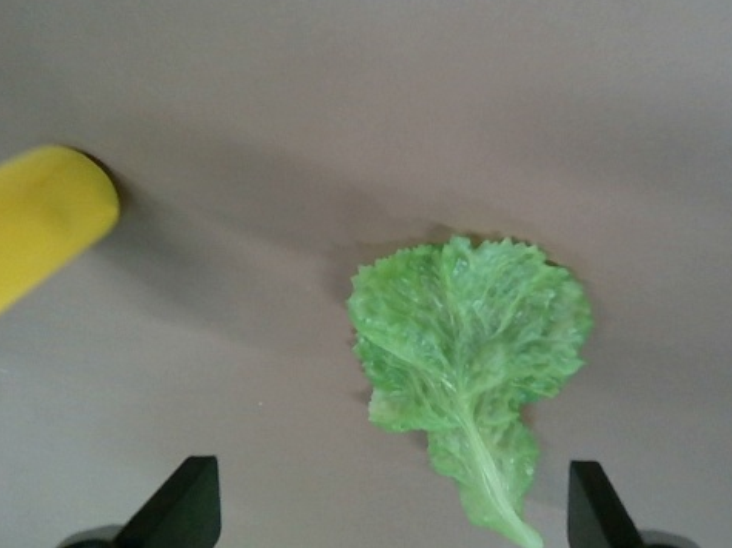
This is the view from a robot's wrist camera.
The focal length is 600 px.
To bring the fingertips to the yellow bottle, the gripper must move 14.8 cm left, 6.6 cm up and 7.0 cm forward.
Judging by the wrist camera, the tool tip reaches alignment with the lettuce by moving up.
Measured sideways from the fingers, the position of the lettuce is 2.6 cm right.
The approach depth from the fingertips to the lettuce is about 10.9 cm.
